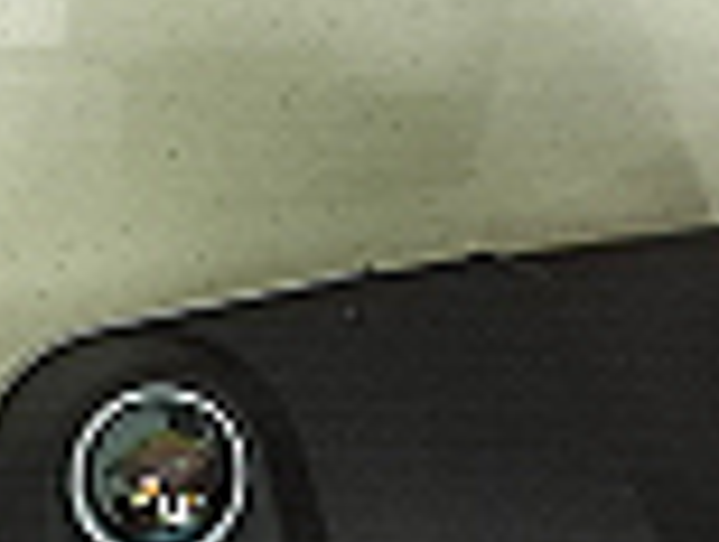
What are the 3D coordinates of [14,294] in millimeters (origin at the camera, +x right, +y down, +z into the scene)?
(-223, 15, 537)

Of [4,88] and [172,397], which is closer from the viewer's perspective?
[172,397]

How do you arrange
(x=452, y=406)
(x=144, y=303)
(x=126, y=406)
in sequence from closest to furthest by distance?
(x=126, y=406) < (x=452, y=406) < (x=144, y=303)

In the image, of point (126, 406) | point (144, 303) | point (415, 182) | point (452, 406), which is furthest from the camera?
point (415, 182)

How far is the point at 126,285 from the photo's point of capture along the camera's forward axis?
566 mm

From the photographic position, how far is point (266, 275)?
606mm

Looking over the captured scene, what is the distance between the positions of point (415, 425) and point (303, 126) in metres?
0.40

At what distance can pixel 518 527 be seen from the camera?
29.6 centimetres

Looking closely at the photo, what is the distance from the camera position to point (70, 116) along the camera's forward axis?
590 mm

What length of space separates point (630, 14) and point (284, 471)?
703 millimetres

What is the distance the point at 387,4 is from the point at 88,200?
0.31 metres

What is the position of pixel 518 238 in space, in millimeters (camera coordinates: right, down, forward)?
(129, -26, 700)

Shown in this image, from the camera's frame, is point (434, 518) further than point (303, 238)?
No

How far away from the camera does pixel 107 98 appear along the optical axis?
0.60 metres

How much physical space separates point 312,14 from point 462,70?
0.14 m

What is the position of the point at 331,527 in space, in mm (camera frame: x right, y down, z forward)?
(-9, 84, 274)

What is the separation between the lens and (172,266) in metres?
0.58

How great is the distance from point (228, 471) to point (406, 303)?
9.5 centimetres

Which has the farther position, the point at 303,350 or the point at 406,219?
the point at 406,219

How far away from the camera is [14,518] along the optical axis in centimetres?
24.0

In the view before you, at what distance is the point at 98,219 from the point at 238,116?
0.14m

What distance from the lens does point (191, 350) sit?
0.905 feet

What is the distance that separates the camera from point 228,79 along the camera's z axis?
64.7 centimetres
